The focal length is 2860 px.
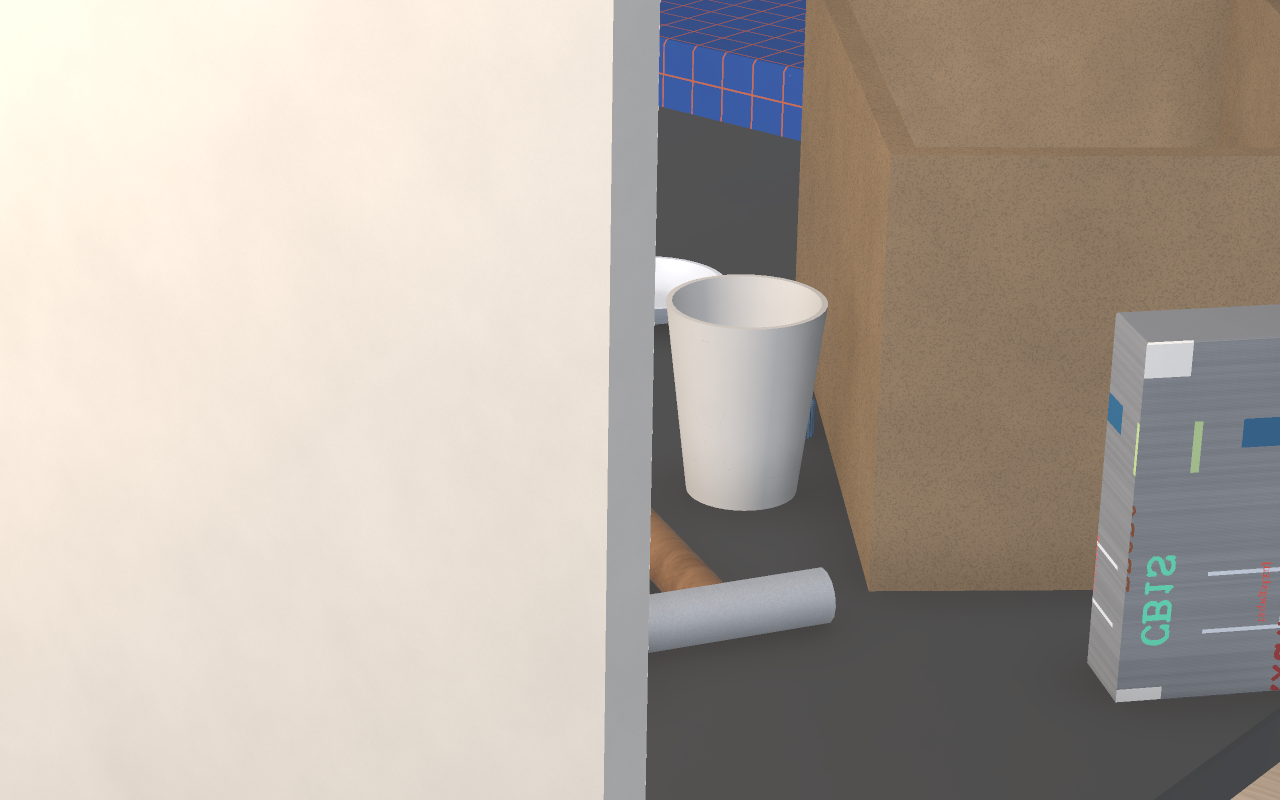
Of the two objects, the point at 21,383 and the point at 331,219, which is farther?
the point at 21,383

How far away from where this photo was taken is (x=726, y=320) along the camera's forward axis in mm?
1498

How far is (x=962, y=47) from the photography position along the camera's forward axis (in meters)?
1.66

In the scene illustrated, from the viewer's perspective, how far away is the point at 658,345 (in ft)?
5.54

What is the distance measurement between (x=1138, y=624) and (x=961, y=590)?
0.14 m

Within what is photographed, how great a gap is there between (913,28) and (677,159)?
40.4 centimetres

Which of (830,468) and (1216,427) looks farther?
(830,468)

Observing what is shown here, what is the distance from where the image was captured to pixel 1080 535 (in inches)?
54.23

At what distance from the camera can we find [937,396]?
1.35 m

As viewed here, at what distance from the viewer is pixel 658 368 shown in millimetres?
1655

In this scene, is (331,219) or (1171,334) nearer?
(331,219)

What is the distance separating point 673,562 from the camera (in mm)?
1355

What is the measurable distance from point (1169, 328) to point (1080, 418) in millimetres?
130

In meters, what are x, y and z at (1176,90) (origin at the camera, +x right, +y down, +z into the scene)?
(0.315, -0.182, 1.679)

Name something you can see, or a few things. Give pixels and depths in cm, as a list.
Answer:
- cup [744, 384]: 143.4 cm

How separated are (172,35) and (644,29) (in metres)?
0.18

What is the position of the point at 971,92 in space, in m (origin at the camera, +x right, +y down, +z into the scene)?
(0.194, -0.180, 1.673)

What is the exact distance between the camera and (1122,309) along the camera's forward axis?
1.33 meters
